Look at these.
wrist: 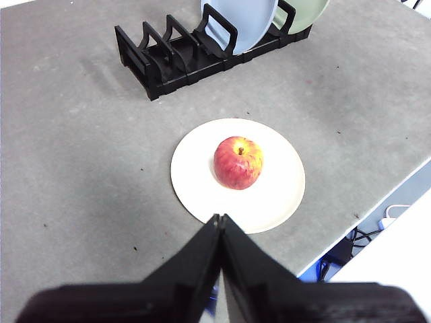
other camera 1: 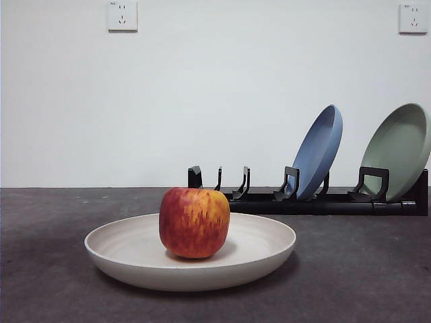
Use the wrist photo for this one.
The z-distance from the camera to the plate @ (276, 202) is 454 millimetres.
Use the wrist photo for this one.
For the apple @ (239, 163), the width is 74 millimetres.
